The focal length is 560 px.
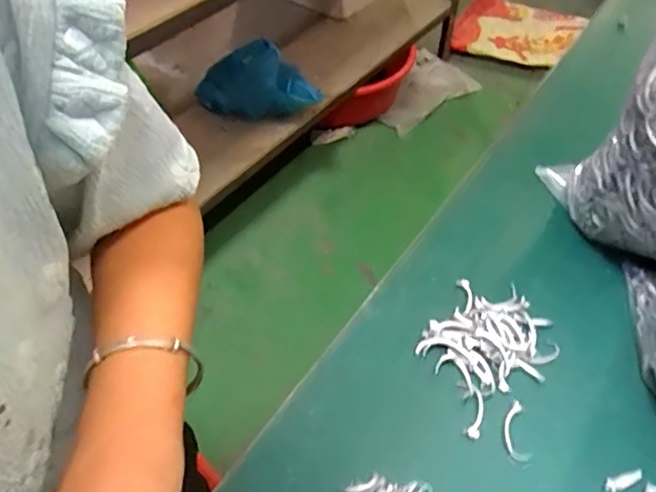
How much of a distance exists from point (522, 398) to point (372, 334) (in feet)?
0.31

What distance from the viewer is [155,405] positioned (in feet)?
0.94

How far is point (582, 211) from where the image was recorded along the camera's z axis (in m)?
0.40

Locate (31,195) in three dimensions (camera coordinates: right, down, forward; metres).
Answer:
(-0.129, -0.022, 0.246)

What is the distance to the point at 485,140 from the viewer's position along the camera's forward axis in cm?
159.9

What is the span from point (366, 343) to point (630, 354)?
0.532 ft

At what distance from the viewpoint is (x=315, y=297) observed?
3.988 ft

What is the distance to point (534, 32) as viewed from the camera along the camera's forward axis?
1.81 m

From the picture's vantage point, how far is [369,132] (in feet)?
5.18

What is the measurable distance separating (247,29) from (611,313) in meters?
1.54

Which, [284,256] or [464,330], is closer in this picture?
[464,330]

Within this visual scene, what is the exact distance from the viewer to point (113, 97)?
0.25m

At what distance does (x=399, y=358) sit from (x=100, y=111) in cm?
21.4

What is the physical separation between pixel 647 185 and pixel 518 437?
164 mm

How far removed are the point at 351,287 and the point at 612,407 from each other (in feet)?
3.02

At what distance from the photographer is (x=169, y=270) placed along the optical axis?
13.70 inches

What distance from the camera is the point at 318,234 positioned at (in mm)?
1338

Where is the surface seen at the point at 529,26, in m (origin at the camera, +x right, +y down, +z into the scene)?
(0.660, -0.720, 1.851)

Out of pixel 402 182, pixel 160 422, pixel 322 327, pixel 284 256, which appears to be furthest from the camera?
pixel 402 182

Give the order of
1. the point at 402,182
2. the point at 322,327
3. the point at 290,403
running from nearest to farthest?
the point at 290,403, the point at 322,327, the point at 402,182

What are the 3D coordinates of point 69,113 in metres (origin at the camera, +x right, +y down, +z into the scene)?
(-0.113, -0.058, 0.247)

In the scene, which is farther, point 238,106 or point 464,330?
point 238,106
